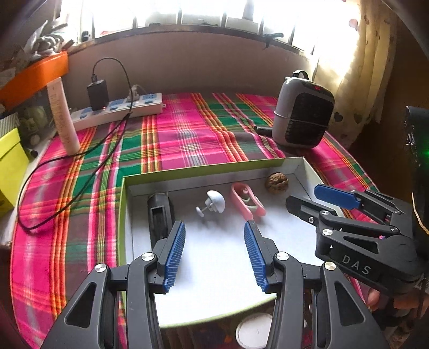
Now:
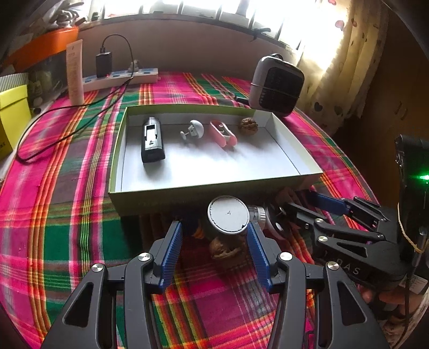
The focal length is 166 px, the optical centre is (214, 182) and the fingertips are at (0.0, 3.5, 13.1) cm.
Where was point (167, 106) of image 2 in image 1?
[176, 169]
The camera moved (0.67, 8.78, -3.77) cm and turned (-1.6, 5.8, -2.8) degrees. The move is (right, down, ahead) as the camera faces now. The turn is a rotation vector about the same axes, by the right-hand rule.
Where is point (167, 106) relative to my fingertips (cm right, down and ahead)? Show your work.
In image 1: (176, 169)
Lens distortion: too large to triangulate
Depth ≈ 20.8 cm
Right of the camera ≈ -6.5 cm
Down from the camera ≈ -10.7 cm
Offset = (right, down, depth) - fingertips = (-6.5, -10.7, 20.8) - (0.0, 3.5, 13.1) = (-6.5, -14.2, 7.7) cm
Between the fingers? no
